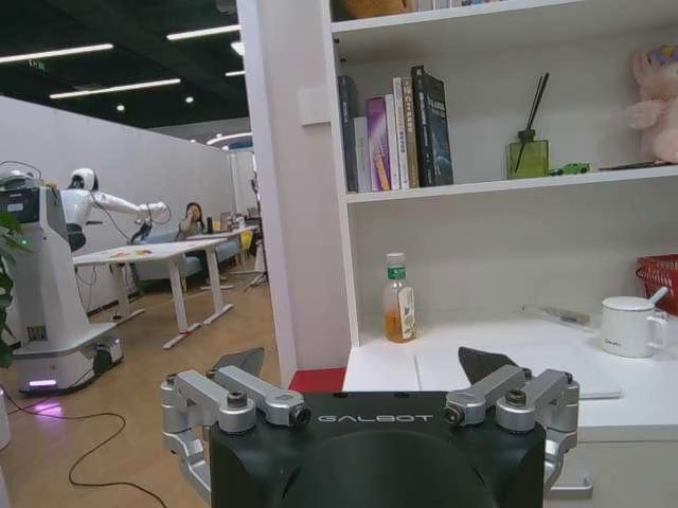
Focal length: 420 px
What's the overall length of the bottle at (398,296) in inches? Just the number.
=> 7.9
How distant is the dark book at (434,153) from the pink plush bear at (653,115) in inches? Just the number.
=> 19.0
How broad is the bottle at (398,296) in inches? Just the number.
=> 2.5
